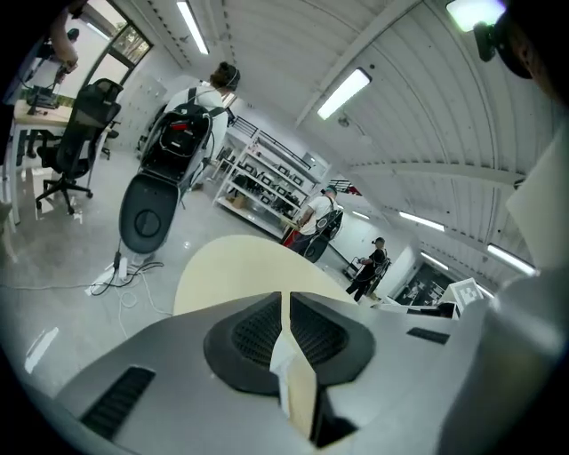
Please report the distance between the lens and point (356, 146). A rough figure will do.
Roughly 9 feet from the viewpoint.
Which of point (404, 262) and point (247, 213) is at the front, depth-wise?
Closer: point (247, 213)
how far away is point (356, 146) from point (283, 106)
A rough figure will do.
My estimate is 7 feet.
What distance is point (404, 271) from the camera at? A rough figure will do.
Close to 14 feet.
point (404, 272) or point (283, 106) nearer to camera
I'd say point (283, 106).
Determine whether point (222, 252) is positioned at a distance of less than 1.1 feet from the camera. Write 1 for yes and 0 for no.
0
